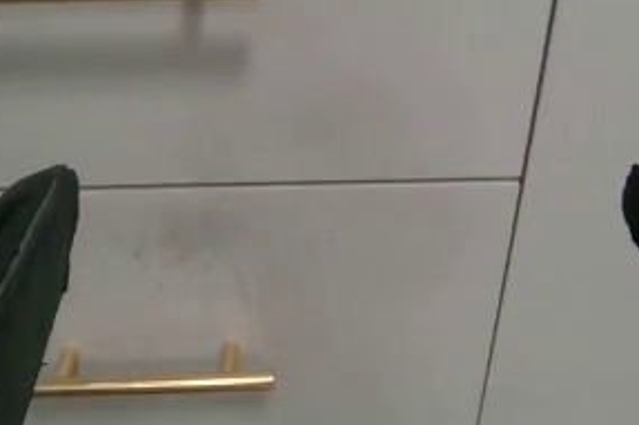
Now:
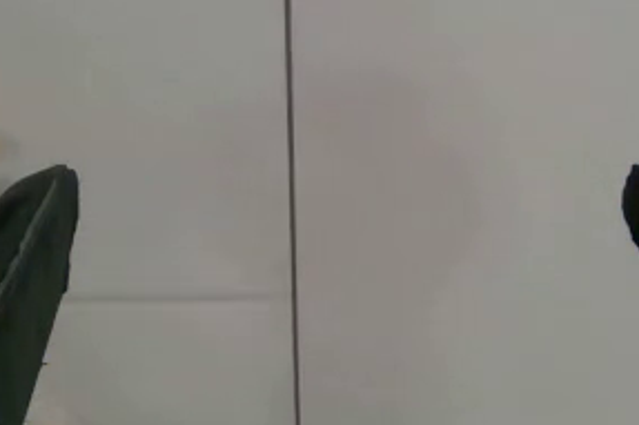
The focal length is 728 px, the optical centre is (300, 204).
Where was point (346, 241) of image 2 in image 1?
[579, 109]
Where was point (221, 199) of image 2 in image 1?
[464, 58]
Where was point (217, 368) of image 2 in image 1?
[416, 259]
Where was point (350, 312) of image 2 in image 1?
[565, 193]
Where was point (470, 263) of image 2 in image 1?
out of view
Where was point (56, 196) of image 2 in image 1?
on the gripper
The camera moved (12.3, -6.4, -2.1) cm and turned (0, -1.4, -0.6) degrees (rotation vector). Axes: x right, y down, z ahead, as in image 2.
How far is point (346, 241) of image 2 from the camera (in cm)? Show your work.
Same point in image 1: (579, 109)
Lens distortion: small
Without the rotation = (579, 109) rotated by (0, 1.4, 0.6) degrees = (601, 111)
Parallax in x = 601 - 346 = 255 px
Pixels from centre = 601 - 300 = 301 px
Depth = (focal length × move right - pixels from centre × move ahead) / parallax = (728 × 12.3 - 301 × (-2.1)) / 255 = (8954.4 - (-632.1)) / 255 = 9586.5 / 255 = 37.6 cm
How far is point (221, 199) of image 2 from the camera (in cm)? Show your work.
Same point in image 1: (464, 58)
Lens distortion: small
Without the rotation = (464, 58) rotated by (0, 1.4, 0.6) degrees = (484, 59)
Parallax in x = 484 - 221 = 263 px
Pixels from centre = 484 - 300 = 184 px
Depth = (focal length × move right - pixels from centre × move ahead) / parallax = (728 × 12.3 - 184 × (-2.1)) / 263 = (8954.4 - (-386.4)) / 263 = 9340.8 / 263 = 35.5 cm
